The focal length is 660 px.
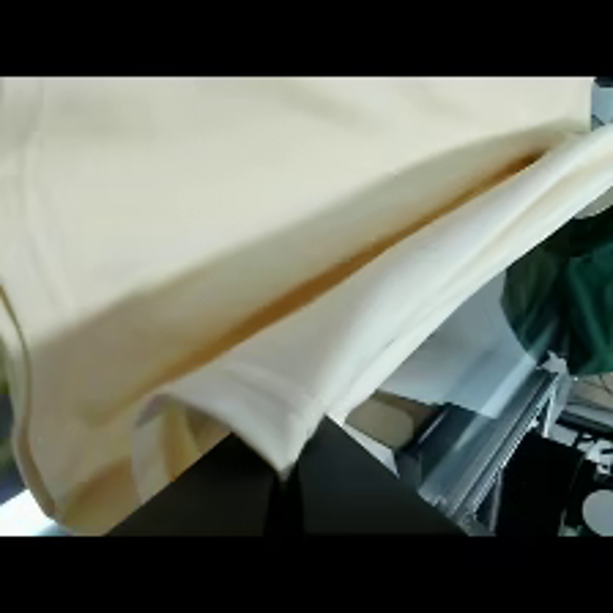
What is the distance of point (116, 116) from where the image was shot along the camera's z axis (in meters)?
0.21

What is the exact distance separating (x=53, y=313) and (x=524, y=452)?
70.3cm

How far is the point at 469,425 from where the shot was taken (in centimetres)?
67.5

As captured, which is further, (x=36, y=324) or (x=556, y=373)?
(x=556, y=373)

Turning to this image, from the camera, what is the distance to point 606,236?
2.567 feet

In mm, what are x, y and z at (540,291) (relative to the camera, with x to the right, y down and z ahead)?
(313, -32, 807)

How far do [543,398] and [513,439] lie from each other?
0.12m

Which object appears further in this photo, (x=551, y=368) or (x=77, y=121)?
(x=551, y=368)

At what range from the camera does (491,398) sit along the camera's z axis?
2.401ft

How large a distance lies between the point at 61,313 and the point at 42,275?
0.049 feet

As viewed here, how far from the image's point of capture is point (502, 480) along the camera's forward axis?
776 millimetres

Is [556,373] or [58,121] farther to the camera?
[556,373]

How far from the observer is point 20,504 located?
0.22 m

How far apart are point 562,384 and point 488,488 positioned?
290 millimetres

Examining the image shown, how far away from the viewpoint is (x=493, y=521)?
2.607 ft

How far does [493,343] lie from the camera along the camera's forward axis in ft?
2.35

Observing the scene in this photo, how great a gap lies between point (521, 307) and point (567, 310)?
0.15 meters

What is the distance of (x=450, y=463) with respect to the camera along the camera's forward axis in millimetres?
645

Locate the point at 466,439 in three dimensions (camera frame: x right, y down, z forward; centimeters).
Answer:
(18.5, 12.5, 67.4)

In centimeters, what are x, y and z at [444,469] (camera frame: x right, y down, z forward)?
(15.3, 14.7, 63.3)

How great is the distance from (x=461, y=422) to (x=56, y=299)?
1.742 ft
